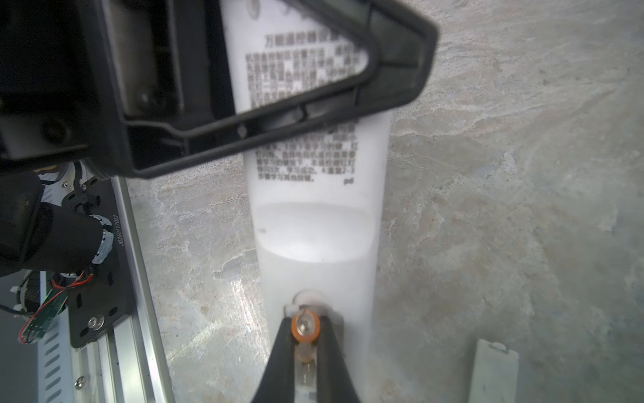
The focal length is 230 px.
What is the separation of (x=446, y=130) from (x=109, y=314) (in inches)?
15.58

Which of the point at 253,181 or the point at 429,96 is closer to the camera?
the point at 253,181

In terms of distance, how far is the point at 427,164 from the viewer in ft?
0.740

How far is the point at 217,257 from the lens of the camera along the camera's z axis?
0.793ft

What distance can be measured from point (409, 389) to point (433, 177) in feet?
0.551

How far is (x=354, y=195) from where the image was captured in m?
0.072

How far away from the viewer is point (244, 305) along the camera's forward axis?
217 mm

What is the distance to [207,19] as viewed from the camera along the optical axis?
61 millimetres

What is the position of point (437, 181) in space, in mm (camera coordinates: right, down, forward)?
(128, -18, 217)

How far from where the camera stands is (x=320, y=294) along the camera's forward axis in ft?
0.289

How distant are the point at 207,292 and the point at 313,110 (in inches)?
8.89

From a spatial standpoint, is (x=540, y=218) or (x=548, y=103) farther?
(x=548, y=103)

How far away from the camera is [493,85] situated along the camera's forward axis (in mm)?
240

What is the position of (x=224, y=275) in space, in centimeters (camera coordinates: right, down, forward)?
(-8.2, 7.1, 23.2)

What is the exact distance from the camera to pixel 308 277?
86 mm

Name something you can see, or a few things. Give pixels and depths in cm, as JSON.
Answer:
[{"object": "loose white battery cover", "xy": [493, 373], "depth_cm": 15.5}, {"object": "orange battery", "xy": [305, 326], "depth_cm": 8.3}]

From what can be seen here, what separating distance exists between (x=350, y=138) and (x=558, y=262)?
22.2 cm

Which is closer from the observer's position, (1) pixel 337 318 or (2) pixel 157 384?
(1) pixel 337 318
